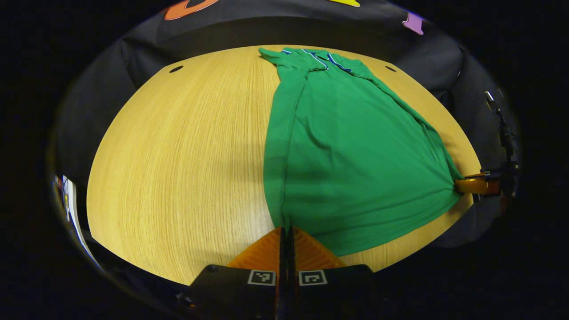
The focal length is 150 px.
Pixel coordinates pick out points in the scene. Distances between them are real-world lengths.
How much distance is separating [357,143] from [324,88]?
12.9 cm

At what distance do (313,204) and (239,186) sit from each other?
0.08 meters

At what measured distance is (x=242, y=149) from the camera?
162 millimetres

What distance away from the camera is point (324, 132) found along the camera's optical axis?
0.16 meters

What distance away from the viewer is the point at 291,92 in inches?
7.70

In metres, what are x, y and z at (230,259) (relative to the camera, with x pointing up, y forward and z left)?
(-0.116, 0.109, 0.055)

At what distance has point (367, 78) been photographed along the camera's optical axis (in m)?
0.24

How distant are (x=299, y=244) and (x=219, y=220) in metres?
0.09

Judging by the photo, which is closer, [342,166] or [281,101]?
[342,166]

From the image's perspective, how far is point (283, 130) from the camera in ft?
0.54

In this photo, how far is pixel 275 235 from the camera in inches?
4.05

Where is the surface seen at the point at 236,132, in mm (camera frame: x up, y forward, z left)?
(44, 172, 60)

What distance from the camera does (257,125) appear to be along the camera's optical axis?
17.7cm

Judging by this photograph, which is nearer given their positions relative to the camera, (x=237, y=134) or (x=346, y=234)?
(x=346, y=234)

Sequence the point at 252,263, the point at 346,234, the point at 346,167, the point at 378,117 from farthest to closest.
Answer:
the point at 378,117 → the point at 346,167 → the point at 346,234 → the point at 252,263

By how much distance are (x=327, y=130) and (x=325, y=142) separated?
0.02 meters

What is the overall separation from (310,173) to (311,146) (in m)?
0.04

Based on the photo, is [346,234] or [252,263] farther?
[346,234]

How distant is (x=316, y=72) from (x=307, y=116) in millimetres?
163

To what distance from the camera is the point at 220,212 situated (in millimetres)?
131

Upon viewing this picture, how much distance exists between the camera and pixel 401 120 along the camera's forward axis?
0.18m

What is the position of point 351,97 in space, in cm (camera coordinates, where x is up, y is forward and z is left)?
(12.6, 20.0, -11.6)

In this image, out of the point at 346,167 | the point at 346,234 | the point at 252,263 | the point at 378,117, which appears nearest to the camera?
the point at 252,263
